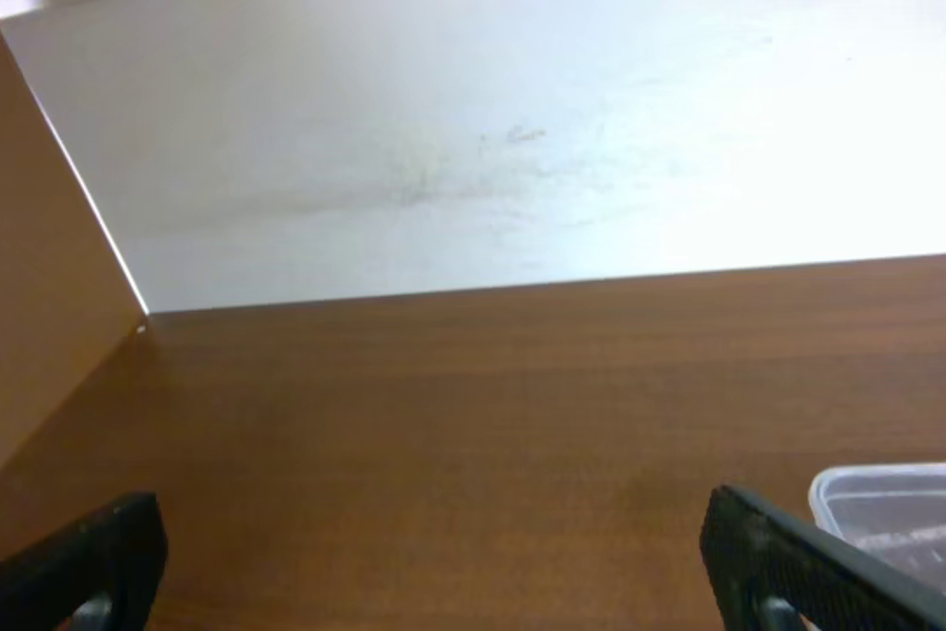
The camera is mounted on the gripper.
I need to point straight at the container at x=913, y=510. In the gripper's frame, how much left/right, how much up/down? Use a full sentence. To line the gripper up with the container at x=913, y=510 in its own frame, it should move 23.7 centimetres to the right and 13.8 centimetres down.
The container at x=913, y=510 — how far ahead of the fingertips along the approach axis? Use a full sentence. Ignoring sideways offset, the container is ahead of the fingertips along the gripper's pointing direction by 13.9 centimetres.
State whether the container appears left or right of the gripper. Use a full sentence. To bring the tool in line with the container, nudge it right.
